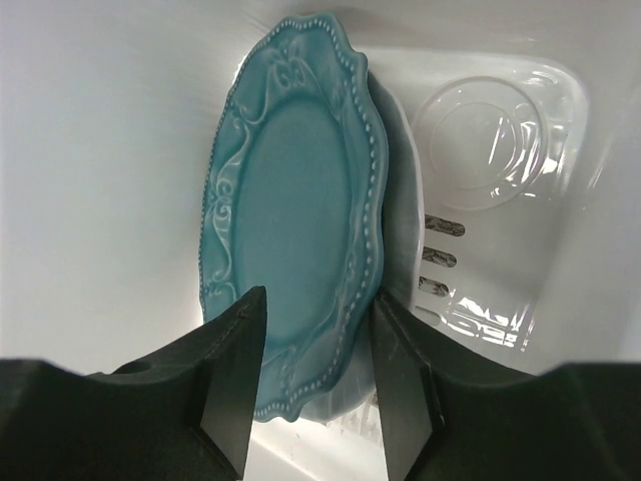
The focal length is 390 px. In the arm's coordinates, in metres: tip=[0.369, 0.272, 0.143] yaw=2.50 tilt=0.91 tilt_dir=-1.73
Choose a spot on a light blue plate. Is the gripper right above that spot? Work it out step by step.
Light blue plate: at (296, 177)
Going straight down, the gripper lands at: (419, 258)
Gap right in the picture ≈ -0.037 m
Gap up in the picture ≈ 0.047 m
Picture right, in the arm's axes = (cos(yaw), sin(yaw)) = (cos(2.50), sin(2.50)) = (-0.801, 0.598)
Picture up, in the arm's axes = (-sin(yaw), cos(yaw)) = (-0.598, -0.801)
Move = gap right · picture right + gap up · picture up = -0.037 · (-0.801, 0.598) + 0.047 · (-0.598, -0.801) = (0.002, -0.060) m
Goal = tip + move = (0.369, 0.272) + (0.002, -0.060) = (0.371, 0.212) m
Length of the move = √(0.002² + (-0.060)²) = 0.060 m
Lined up (within 0.02 m)? 0.060 ≥ 0.02, so no
